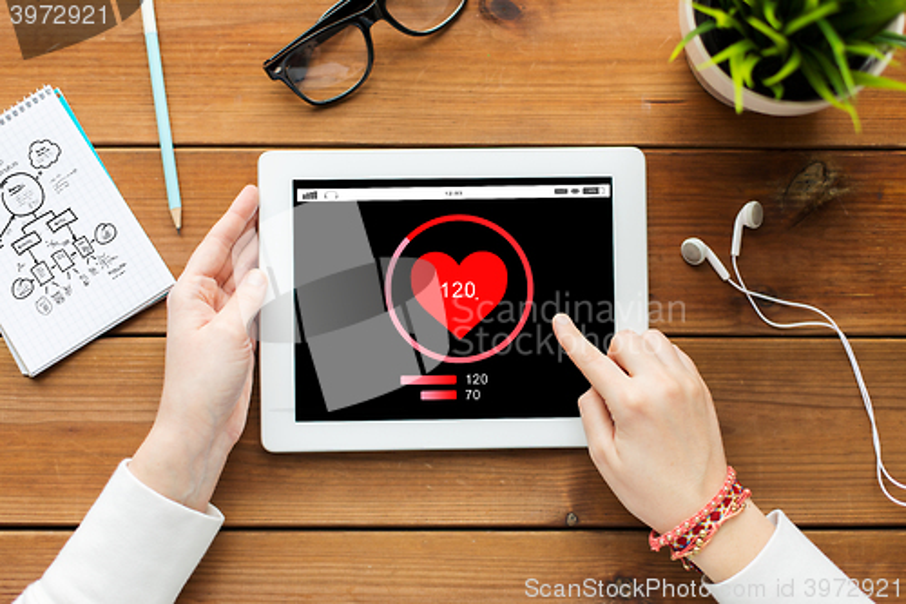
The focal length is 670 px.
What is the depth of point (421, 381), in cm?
40.7
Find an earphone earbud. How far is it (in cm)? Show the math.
Position in the image: (749, 222)
Edge pixels: (725, 280), (756, 202)
Size in pixels = √((756 − 725)² + (280 − 202)²) = 84 px
Physical size ≈ 5.1 cm
Distance = focal length × physical size ÷ size in pixels = 670 × 5.1 ÷ 84 = 40.7 cm
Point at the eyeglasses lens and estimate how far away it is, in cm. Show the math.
Position in the image: (330, 64)
Edge pixels: (294, 84), (366, 42)
Size in pixels = √((366 − 294)² + (84 − 42)²) = 83 px
Physical size ≈ 5.3 cm
Distance = focal length × physical size ÷ size in pixels = 670 × 5.3 ÷ 83 = 42.8 cm
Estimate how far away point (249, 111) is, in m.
0.42
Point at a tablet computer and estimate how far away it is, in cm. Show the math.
Position in the image: (441, 291)
Edge pixels: (263, 345), (644, 233)
Size in pixels = √((644 − 263)² + (345 − 233)²) = 397 px
Physical size ≈ 24.3 cm
Distance = focal length × physical size ÷ size in pixels = 670 × 24.3 ÷ 397 = 41.0 cm
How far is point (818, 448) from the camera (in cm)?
42.0
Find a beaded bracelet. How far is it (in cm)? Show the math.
Position in the image: (703, 523)
Edge pixels: (653, 550), (747, 488)
Size in pixels = √((747 − 653)² + (550 − 488)²) = 113 px
Physical size ≈ 6.3 cm
Distance = focal length × physical size ÷ size in pixels = 670 × 6.3 ÷ 113 = 37.4 cm
